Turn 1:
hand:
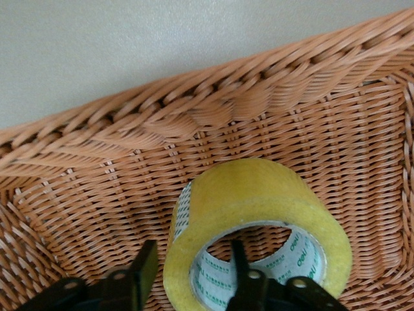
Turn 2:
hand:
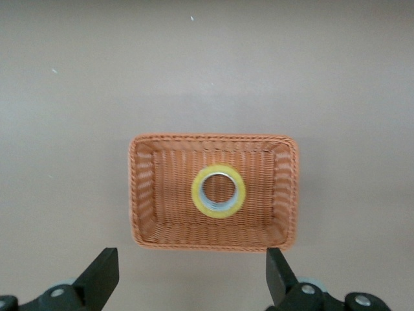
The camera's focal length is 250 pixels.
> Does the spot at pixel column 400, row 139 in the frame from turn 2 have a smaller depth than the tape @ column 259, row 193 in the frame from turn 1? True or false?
false
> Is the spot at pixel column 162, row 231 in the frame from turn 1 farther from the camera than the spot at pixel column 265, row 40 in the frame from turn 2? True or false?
false
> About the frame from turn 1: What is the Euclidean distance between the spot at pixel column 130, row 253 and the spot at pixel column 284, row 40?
around 7.5 inches
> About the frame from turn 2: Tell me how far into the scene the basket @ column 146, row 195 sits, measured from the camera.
around 21.7 inches
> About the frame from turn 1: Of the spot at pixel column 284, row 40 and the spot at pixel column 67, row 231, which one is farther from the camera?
the spot at pixel column 67, row 231
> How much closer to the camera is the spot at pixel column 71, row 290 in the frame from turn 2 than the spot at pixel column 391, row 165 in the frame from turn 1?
3.0 inches
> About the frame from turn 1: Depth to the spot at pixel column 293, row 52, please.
around 3.9 inches
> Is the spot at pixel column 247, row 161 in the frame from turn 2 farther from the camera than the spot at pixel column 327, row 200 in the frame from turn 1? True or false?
true
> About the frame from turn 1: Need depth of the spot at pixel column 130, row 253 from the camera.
around 7.8 inches
